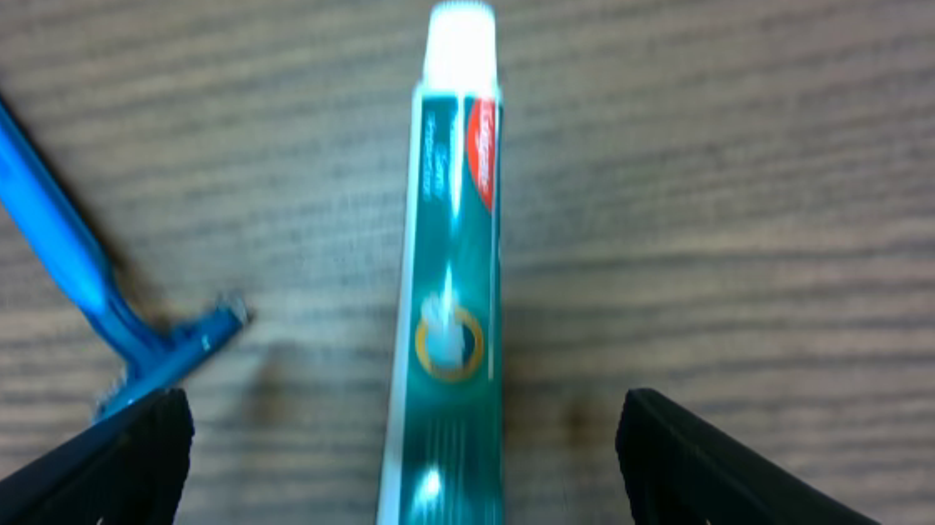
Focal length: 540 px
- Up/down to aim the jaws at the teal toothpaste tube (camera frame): Down
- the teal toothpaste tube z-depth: 0.10 metres
